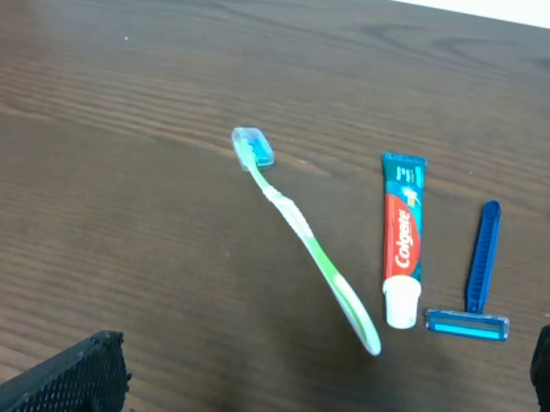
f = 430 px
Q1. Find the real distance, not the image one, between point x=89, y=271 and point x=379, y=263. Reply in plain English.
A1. Close to 174 mm.

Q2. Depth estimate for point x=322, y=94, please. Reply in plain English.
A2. I'd estimate 389 mm.

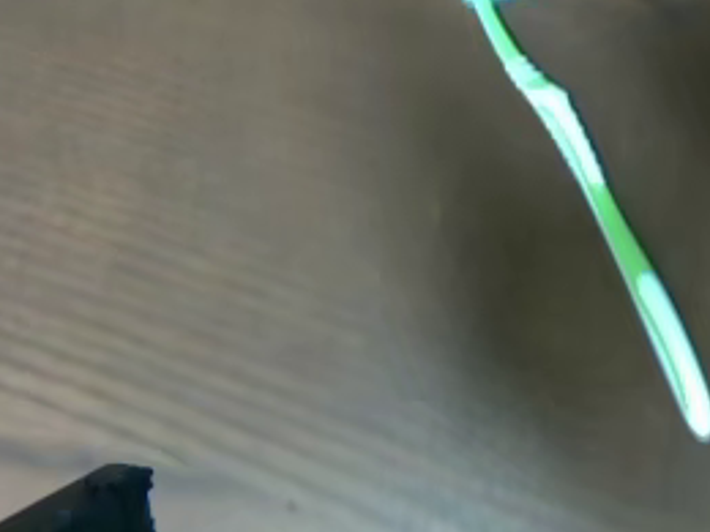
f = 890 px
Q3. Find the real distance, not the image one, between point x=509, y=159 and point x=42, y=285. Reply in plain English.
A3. Close to 152 mm.

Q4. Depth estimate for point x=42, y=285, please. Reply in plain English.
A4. I'd estimate 307 mm.

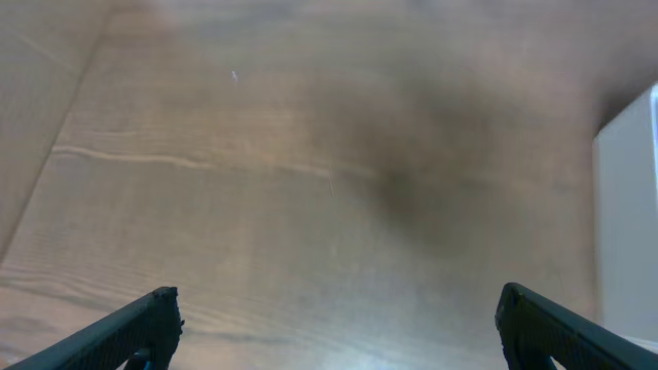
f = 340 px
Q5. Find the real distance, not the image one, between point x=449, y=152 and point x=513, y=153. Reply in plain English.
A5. Close to 64 mm.

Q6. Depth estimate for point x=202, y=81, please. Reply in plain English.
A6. I'd estimate 482 mm.

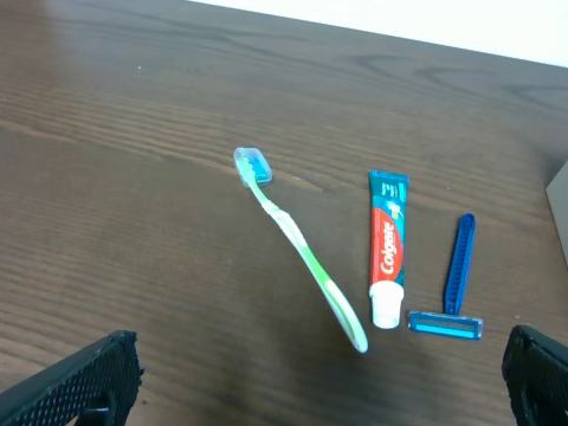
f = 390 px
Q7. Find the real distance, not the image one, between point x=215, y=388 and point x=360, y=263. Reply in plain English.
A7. Close to 125 mm.

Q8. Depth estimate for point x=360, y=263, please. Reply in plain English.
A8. I'd estimate 273 mm.

